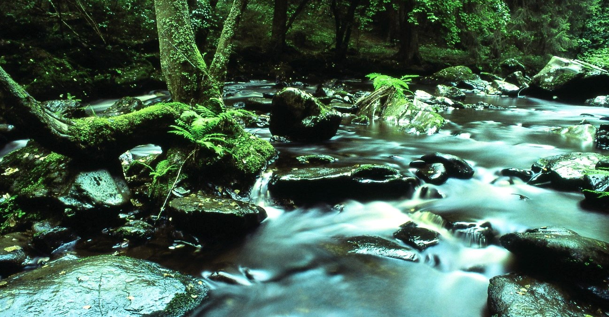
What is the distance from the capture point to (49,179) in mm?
4570

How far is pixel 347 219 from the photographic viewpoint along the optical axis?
16.2 ft

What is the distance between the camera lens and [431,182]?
5.80 m

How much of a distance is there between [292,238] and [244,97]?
1007 cm

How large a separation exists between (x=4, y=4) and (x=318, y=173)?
13849 millimetres

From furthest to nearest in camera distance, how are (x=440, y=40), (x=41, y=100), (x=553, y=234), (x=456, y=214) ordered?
(x=440, y=40) → (x=41, y=100) → (x=456, y=214) → (x=553, y=234)

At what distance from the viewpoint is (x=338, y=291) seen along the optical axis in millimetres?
3545

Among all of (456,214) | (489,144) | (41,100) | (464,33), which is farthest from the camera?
(464,33)

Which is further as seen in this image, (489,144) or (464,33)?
(464,33)

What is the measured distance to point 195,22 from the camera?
52.1ft

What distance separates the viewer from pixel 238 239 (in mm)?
4387

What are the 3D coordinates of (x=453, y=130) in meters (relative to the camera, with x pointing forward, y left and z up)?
(9.62, -3.86, 0.72)

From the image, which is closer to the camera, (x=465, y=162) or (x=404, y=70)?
(x=465, y=162)

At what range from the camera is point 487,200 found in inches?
214

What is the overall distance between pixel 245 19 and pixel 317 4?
15.8ft

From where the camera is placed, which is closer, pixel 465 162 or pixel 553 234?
pixel 553 234

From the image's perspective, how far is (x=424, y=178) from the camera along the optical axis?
5.92 m

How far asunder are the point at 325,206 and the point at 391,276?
64.2 inches

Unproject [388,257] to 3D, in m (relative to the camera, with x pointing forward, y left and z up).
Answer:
(4.02, -0.91, -1.06)

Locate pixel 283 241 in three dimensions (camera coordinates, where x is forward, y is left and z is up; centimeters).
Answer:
(450, 25, -101)

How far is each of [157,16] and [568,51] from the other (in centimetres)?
3478

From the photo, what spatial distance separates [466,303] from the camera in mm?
3406

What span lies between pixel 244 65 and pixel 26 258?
16.9 meters
